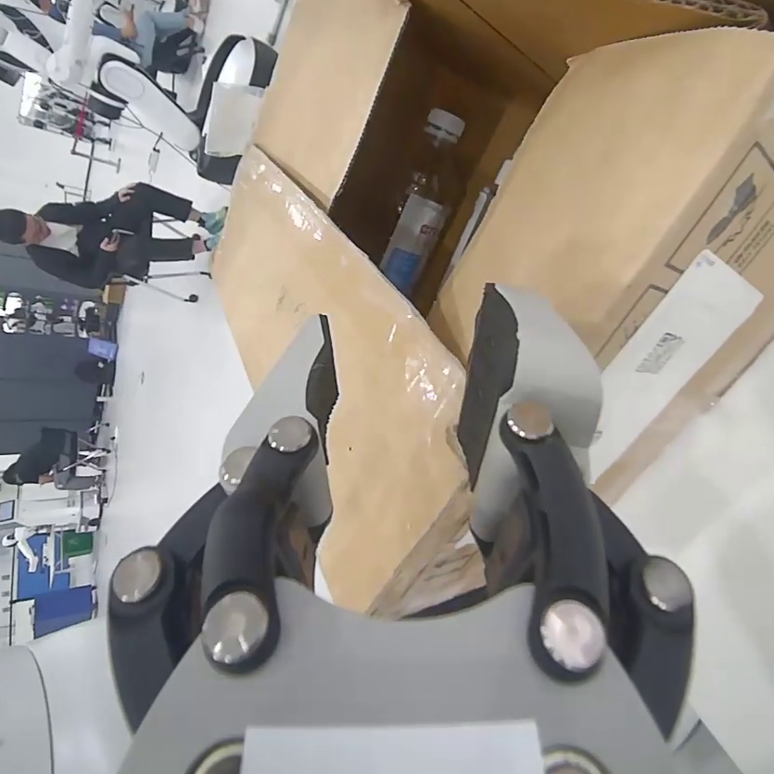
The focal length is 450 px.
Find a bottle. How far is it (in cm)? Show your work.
Position in the image: (434, 191)
Opposite edges: (403, 195), (452, 211)
Apparent span = √((452 − 403)² + (211 − 195)²) = 52 px
Physical span ≈ 4.3 cm
Distance from the camera = focal length × physical span / apparent span = 450 × 4.3 / 52 = 37.2 cm
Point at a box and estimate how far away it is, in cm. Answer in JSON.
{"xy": [668, 147], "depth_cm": 12.1}
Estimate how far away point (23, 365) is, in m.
4.683
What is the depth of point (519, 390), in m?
0.090
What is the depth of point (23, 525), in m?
4.731
